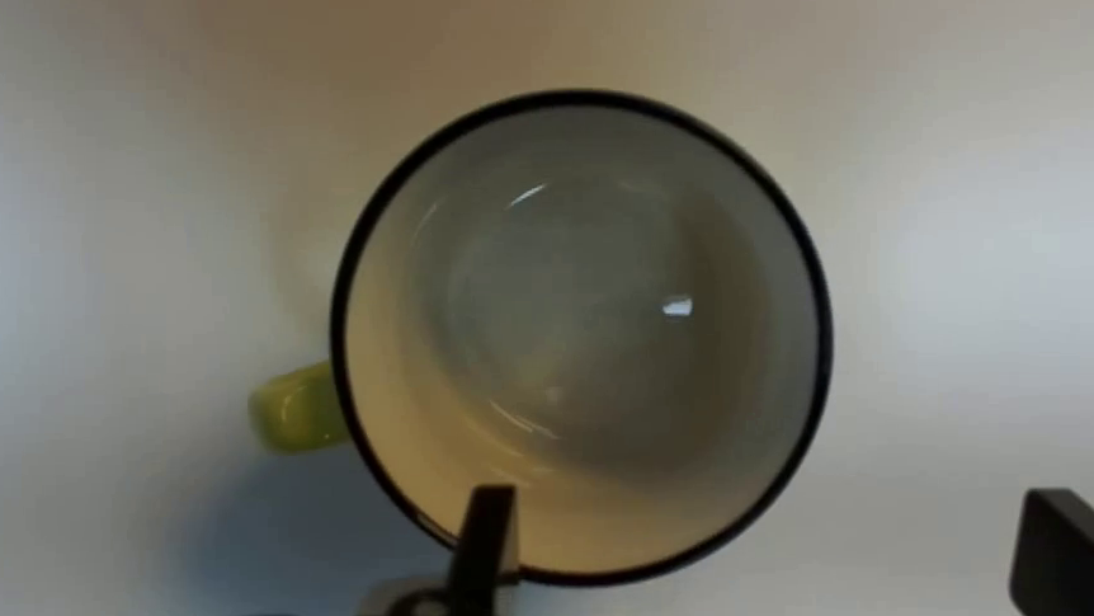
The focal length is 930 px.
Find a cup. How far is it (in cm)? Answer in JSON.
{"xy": [584, 343], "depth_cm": 24.9}
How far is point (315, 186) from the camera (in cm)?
24.8
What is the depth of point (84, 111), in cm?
24.4
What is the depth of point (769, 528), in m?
0.270
